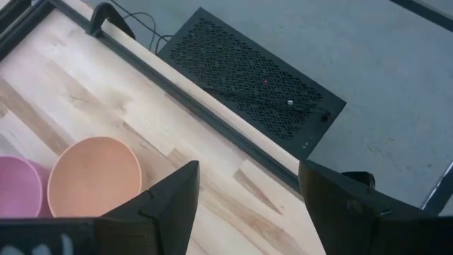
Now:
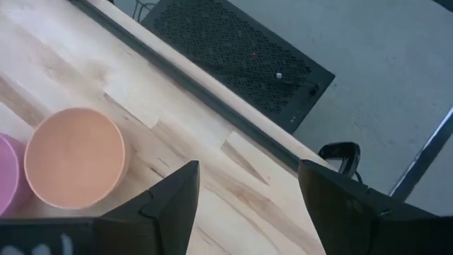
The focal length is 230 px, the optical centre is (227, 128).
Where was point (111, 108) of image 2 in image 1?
[129, 135]
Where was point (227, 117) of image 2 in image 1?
[240, 145]
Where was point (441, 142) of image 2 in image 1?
out of view
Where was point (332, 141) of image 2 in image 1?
[346, 169]
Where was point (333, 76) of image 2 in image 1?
[345, 103]
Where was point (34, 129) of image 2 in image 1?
[58, 156]
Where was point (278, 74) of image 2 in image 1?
[289, 101]
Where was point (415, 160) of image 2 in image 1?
[435, 187]
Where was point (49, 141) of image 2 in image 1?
[71, 167]
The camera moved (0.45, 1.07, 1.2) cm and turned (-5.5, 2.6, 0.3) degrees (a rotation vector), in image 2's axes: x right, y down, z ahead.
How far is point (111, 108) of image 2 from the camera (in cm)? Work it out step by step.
Same point in image 1: (129, 135)
Lens distortion: small
With the camera's turn undone = (129, 135) rotated by (5.5, -2.6, -0.3) degrees = (116, 113)
Shift in x = 116 − 111 = 5 px, too small to triangulate
Estimated depth ≈ 41.8 cm
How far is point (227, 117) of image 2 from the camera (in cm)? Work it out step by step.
Same point in image 1: (240, 145)
Lens distortion: small
With the camera's turn undone = (240, 145) rotated by (5.5, -2.6, -0.3) degrees = (230, 123)
Shift in y = 123 − 117 = 6 px, too small to triangulate
Estimated depth ≈ 40.2 cm
